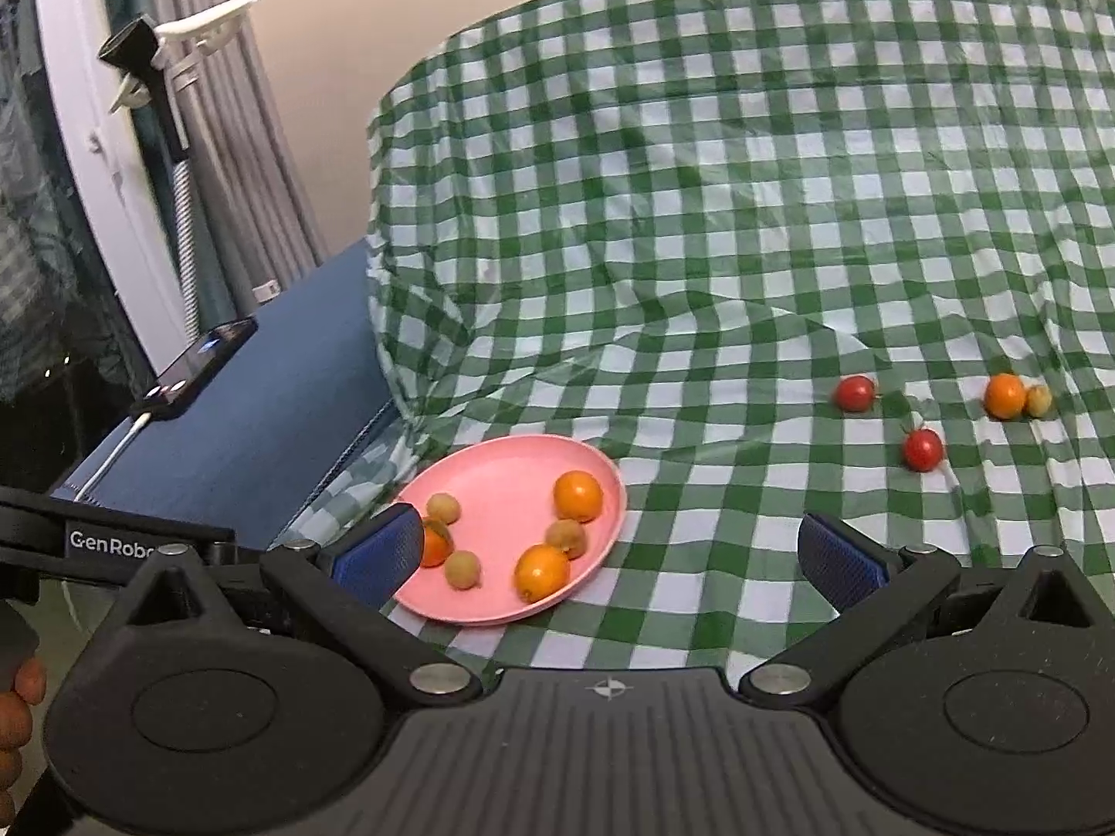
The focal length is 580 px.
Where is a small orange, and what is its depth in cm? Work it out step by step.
Pixel: (542, 571)
Edge pixels: (527, 549), (553, 593)
Span in pixels = sqrt((553 - 527)^2 + (593 - 549)^2) = 51 px
Actual span ≈ 3.4 cm
Depth = focal length * actual span / span in pixels = 580 * 3.4 / 51 = 38.7 cm
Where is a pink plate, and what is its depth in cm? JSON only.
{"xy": [499, 480], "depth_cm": 48.0}
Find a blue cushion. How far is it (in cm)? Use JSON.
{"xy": [302, 393], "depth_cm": 47.3}
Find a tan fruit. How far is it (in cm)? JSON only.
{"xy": [568, 536], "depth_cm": 38.5}
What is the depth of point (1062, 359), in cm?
41.7
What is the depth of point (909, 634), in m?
0.067
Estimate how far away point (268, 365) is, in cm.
46.3
